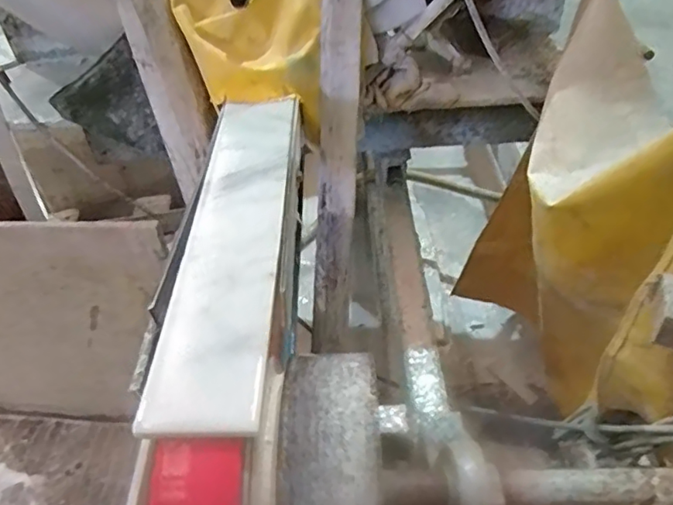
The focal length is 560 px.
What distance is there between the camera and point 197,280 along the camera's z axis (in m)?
0.546

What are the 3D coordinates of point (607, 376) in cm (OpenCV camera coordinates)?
(33.9, 15.6, 71.6)

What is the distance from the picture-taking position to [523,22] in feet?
3.493

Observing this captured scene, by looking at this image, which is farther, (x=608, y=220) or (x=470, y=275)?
(x=470, y=275)

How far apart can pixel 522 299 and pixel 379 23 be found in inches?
24.34

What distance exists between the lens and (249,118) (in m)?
0.767

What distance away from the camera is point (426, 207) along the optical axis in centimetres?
179.0

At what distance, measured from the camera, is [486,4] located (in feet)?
3.439

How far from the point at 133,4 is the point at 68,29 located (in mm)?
247

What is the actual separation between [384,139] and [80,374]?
788 millimetres

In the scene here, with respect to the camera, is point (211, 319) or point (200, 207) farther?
point (200, 207)

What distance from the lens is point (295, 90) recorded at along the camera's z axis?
82.8 centimetres

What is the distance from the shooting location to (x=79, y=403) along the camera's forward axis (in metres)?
1.231

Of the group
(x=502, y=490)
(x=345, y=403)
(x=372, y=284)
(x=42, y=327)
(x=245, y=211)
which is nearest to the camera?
(x=345, y=403)

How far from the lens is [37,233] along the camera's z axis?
34.26 inches

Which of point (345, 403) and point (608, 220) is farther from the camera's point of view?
point (608, 220)

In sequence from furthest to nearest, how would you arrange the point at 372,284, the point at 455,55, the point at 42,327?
the point at 372,284 > the point at 42,327 > the point at 455,55

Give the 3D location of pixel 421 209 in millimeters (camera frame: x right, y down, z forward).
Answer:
(267, -135, 1775)

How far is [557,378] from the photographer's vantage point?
0.967m

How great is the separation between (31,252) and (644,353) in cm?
89.0

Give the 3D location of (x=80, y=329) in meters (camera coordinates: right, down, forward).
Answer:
(-0.489, 0.147, 1.056)

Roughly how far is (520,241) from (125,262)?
28.27 inches

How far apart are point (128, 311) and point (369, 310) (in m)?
0.731
